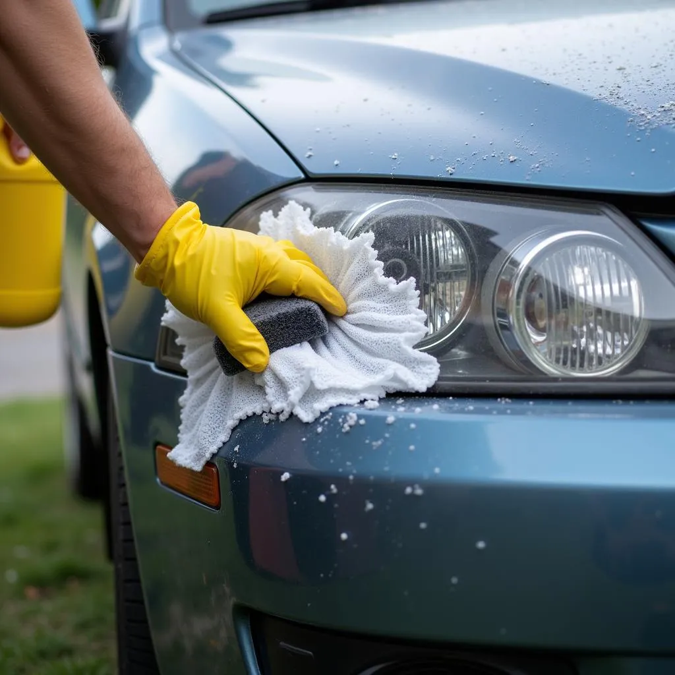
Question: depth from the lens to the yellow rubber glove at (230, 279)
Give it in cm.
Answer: 135.2 centimeters

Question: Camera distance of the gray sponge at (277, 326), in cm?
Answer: 133.5 centimeters

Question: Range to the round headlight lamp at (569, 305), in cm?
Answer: 128.5 centimeters

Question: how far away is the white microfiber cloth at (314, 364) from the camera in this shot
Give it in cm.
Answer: 129.4 centimeters

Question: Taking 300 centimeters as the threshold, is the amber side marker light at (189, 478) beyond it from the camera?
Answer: nope

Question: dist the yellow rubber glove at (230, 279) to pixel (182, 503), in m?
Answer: 0.224 meters

